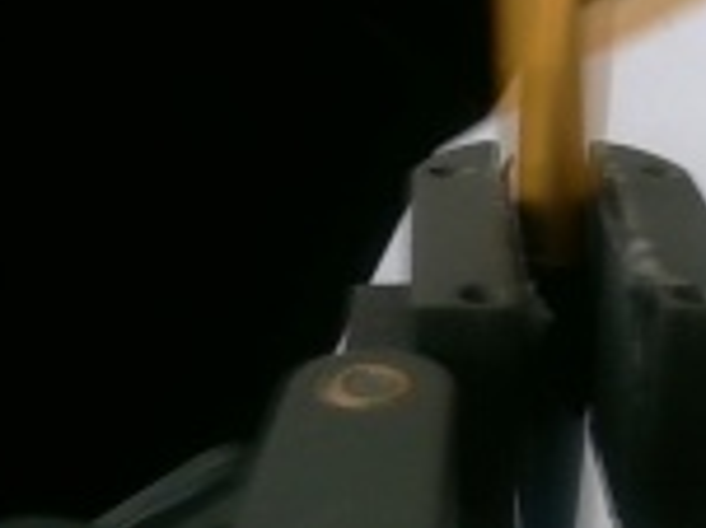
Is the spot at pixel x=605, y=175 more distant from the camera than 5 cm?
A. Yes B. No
A
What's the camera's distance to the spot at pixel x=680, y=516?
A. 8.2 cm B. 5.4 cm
A
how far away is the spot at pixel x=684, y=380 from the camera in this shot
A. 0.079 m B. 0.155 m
A
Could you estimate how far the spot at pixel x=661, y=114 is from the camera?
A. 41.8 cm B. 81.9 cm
A
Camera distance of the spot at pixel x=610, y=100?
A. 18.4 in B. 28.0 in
A
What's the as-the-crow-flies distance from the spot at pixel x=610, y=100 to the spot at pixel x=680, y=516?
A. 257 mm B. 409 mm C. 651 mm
B
